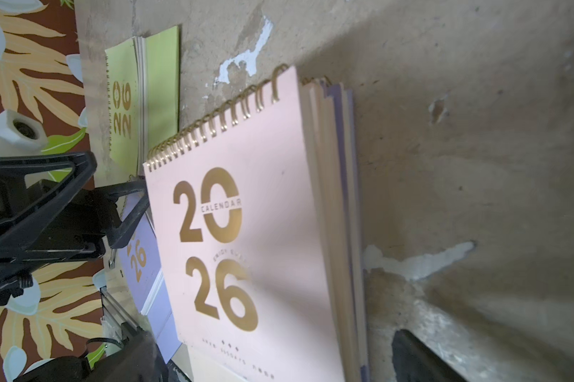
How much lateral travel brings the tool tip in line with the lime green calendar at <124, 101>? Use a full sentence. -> In the left-right direction, the lime green calendar at <124, 101> is displaced from the claw by 0.206 m to the left.
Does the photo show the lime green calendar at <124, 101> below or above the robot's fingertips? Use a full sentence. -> The lime green calendar at <124, 101> appears above the robot's fingertips in the photo.
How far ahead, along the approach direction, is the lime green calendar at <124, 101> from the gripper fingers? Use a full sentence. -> Counting only the direction the gripper points, the lime green calendar at <124, 101> is ahead of the jaw tips by 0.290 m.
